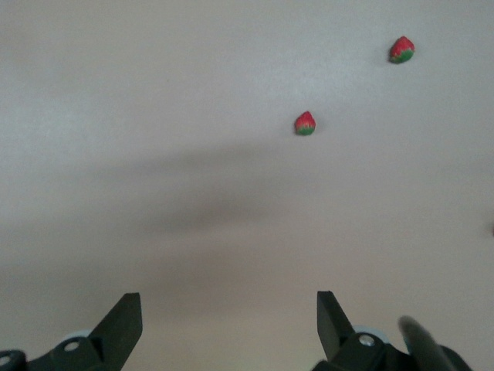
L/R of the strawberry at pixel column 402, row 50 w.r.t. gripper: right
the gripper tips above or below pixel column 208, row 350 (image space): above
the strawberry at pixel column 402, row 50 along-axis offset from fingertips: 11.9 in
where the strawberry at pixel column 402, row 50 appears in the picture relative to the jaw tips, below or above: above
